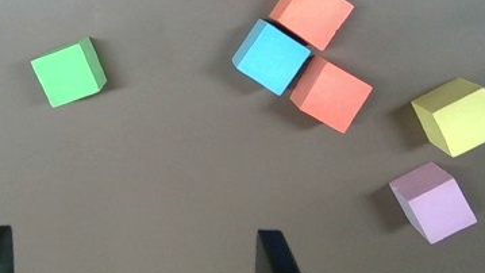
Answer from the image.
Prompt: Pick the item nearer the photo's left edge: the orange block at <311, 8> or the pink block at <430, 197>? Answer in JSON.
Response: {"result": "the orange block"}

Prompt: After turning the image 90 degrees counterclockwise, is the yellow block at <457, 115> below or above the light blue block at <268, 56>? Answer in JSON.
Response: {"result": "above"}

Prompt: Would tapping the yellow block at <457, 115> from the right move it closer to the middle of the image? Answer in JSON.
Response: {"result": "yes"}

Prompt: When the light blue block at <268, 56> and the pink block at <430, 197> are slid together sideways, which edge of the light blue block at <268, 56> makes contact, left or right? Answer in JSON.
Response: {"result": "right"}

